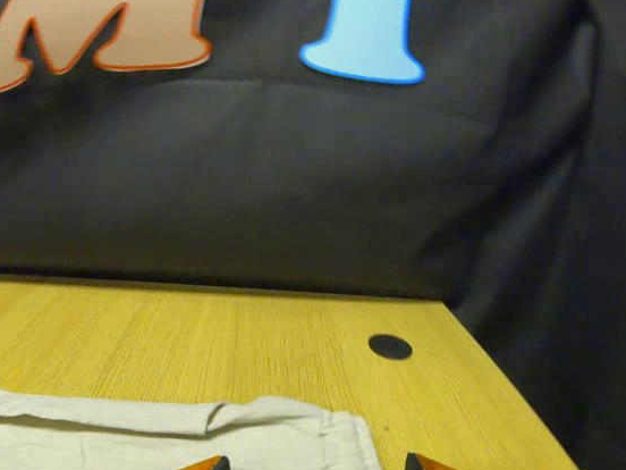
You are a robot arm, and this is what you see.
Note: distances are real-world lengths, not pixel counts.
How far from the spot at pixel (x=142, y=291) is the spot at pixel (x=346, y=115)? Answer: Approximately 41.6 centimeters.
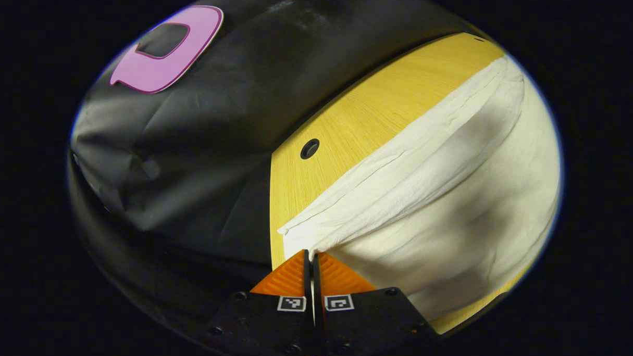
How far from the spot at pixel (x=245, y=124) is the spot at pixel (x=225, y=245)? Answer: Approximately 48.3 centimeters.
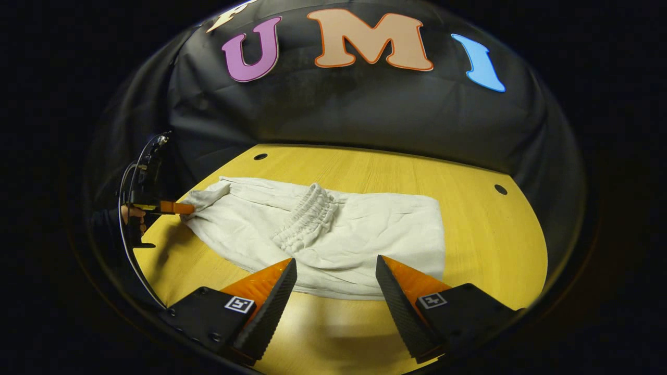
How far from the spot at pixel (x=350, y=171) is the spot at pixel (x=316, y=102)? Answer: Approximately 29.5 centimeters.
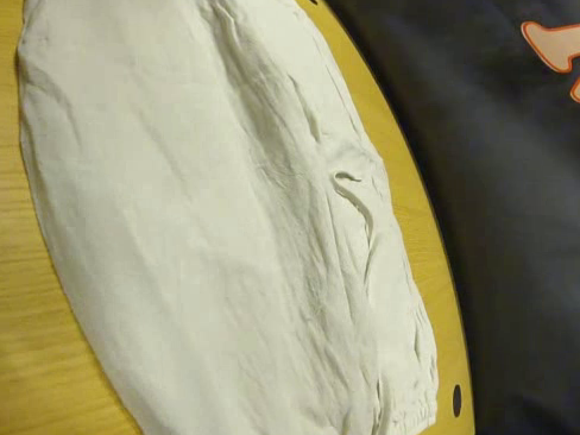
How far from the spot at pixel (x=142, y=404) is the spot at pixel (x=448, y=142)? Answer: Approximately 73.6 centimeters.
